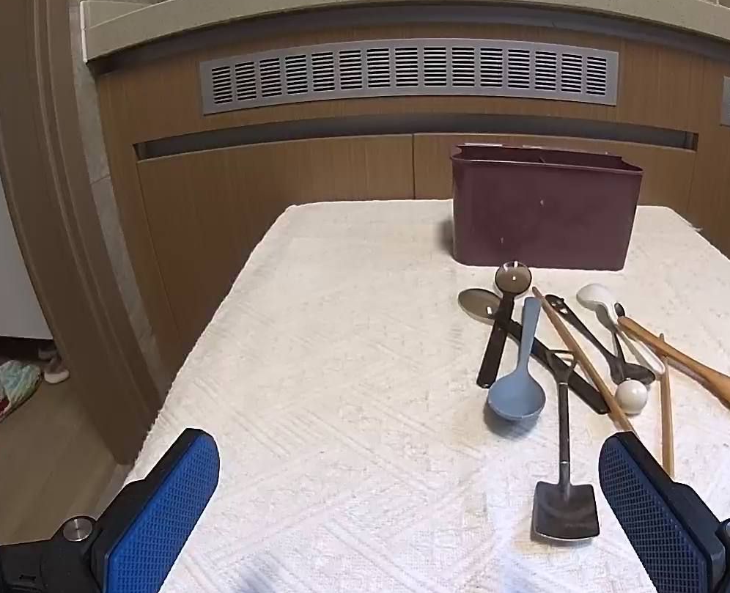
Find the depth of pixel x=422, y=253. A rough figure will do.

46cm

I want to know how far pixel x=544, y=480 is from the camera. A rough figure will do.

21cm

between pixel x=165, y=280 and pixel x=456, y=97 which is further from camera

Pixel x=165, y=280

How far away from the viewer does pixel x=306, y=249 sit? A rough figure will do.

48cm

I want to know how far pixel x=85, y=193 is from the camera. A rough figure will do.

59cm

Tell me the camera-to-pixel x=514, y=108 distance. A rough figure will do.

55cm

